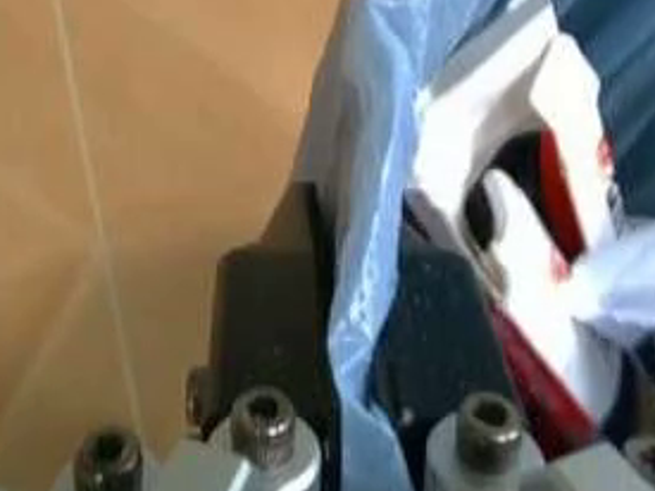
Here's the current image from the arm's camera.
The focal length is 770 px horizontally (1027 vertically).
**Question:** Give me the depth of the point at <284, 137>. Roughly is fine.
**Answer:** ~0.56 metres.

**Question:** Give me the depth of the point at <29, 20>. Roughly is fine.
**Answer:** ~0.53 metres.

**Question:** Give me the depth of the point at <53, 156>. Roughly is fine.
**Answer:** ~0.50 metres.

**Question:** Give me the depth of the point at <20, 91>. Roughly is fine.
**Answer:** ~0.51 metres.

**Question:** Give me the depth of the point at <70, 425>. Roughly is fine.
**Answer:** ~0.44 metres.

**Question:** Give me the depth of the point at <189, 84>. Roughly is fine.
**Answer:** ~0.55 metres.

